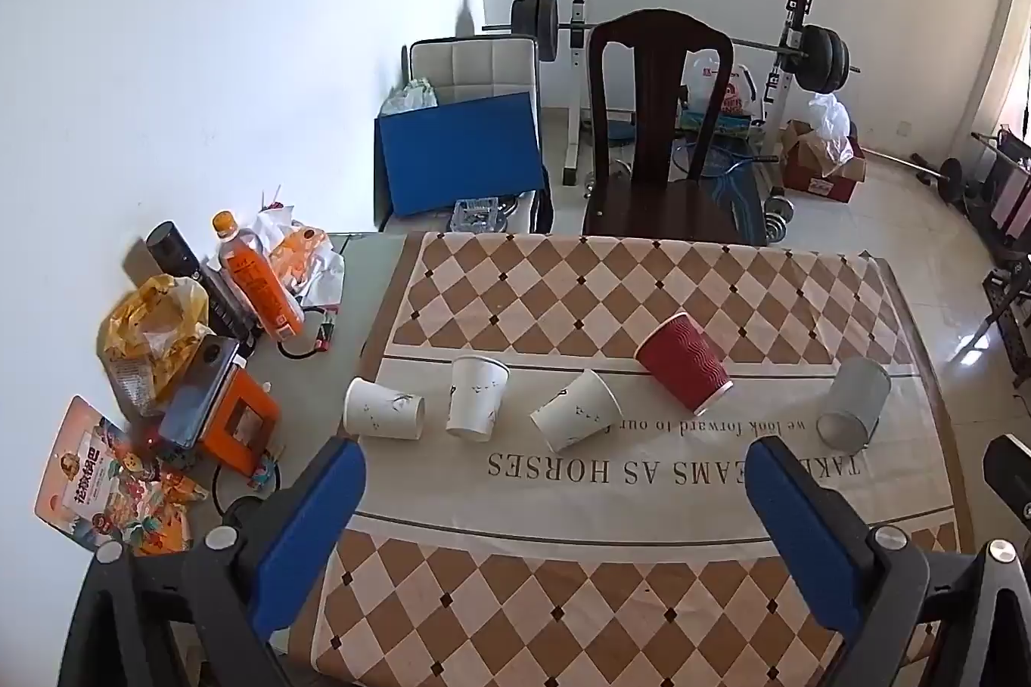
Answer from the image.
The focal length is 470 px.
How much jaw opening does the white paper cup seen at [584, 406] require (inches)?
About 2.4 inches.
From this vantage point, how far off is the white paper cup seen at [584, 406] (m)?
About 0.527 metres.
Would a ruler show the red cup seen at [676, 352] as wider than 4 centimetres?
Yes.
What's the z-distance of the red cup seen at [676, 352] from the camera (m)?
About 0.561 metres.
